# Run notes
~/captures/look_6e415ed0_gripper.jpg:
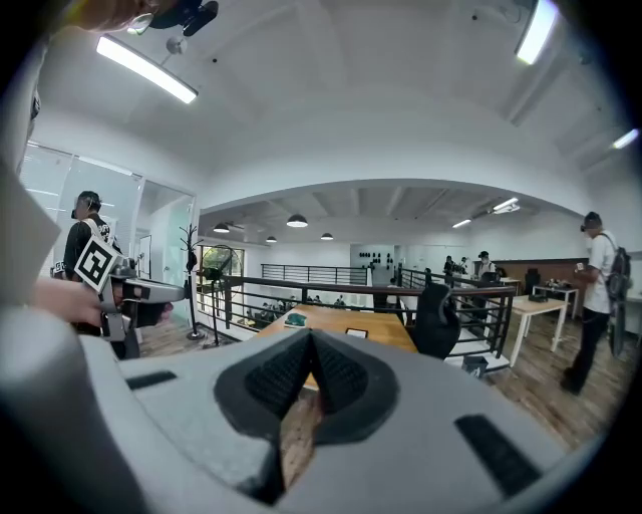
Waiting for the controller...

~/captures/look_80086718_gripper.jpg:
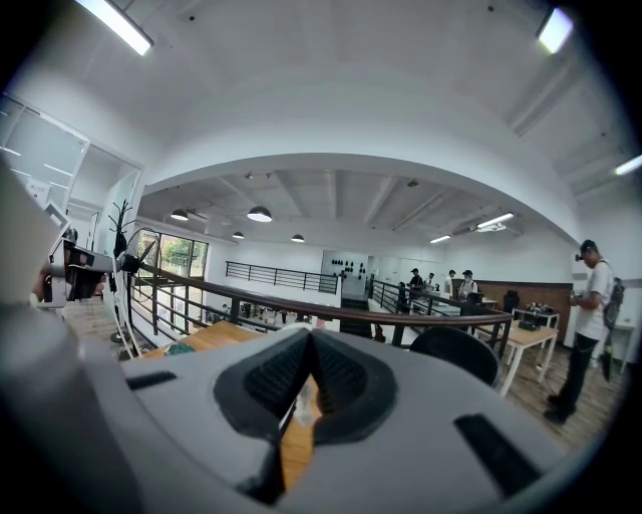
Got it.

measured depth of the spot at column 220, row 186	14ft
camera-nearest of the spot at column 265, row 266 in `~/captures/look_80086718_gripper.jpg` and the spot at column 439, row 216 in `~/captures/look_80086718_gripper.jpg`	the spot at column 439, row 216 in `~/captures/look_80086718_gripper.jpg`
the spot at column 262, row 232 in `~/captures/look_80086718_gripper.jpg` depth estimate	23ft
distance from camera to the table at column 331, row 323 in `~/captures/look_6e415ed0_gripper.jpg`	4ft
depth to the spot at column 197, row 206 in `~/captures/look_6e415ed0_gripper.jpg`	7ft
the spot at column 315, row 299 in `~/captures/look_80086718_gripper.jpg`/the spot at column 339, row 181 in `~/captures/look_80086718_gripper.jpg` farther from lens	the spot at column 315, row 299 in `~/captures/look_80086718_gripper.jpg`
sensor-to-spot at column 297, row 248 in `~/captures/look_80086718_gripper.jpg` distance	23ft
